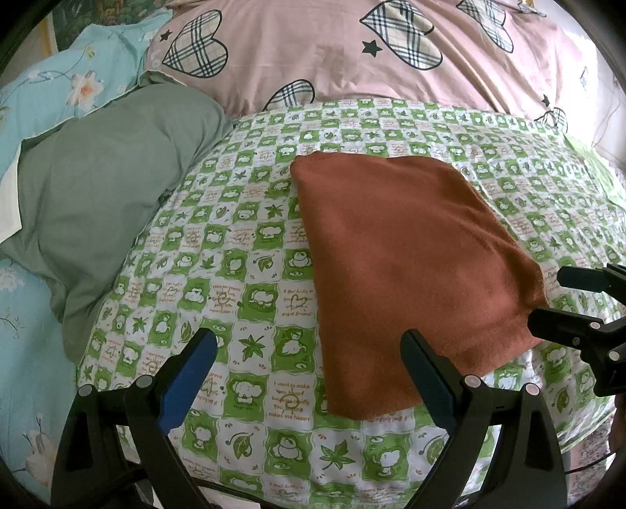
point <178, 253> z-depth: 32cm
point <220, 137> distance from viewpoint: 48cm
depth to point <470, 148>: 37cm
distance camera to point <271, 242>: 30cm
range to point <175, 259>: 31cm
